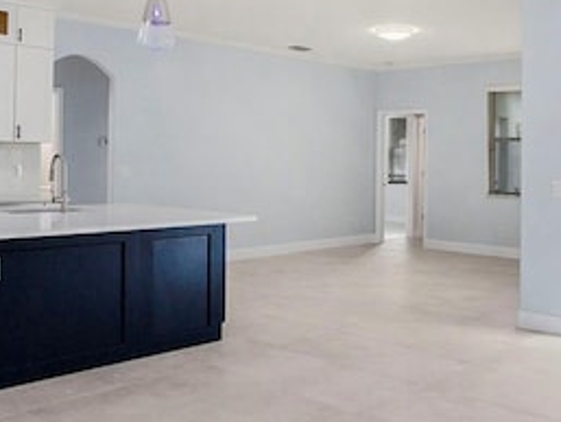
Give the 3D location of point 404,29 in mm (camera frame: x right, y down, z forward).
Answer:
(1243, -1807, 6841)

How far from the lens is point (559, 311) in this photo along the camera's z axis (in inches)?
205

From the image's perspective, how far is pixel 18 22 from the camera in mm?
6585

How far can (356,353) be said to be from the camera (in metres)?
4.79

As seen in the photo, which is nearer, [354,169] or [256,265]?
[256,265]

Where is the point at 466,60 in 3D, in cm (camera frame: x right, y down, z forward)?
(262, -212, 964)

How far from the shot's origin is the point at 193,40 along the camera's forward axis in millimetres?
8346

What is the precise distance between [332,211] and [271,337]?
5259 millimetres

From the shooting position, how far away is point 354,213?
10.7m

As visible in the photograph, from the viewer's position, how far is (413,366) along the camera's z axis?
4.48 m

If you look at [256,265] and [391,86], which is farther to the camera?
[391,86]

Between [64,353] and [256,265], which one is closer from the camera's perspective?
[64,353]

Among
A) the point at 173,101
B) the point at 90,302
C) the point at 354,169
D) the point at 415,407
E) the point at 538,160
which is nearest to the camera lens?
the point at 415,407

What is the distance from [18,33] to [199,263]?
316cm

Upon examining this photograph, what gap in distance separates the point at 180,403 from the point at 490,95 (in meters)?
7.18

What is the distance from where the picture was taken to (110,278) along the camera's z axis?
4513 mm

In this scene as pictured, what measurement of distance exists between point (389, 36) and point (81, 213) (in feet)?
11.9

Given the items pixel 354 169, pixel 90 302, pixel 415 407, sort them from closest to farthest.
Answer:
pixel 415 407, pixel 90 302, pixel 354 169

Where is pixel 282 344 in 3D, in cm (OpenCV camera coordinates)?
(3, 92, 504)

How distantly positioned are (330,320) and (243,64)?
14.1 feet

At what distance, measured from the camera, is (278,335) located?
528 centimetres

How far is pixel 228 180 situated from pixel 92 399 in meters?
5.14

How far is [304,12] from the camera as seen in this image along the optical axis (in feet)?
22.2
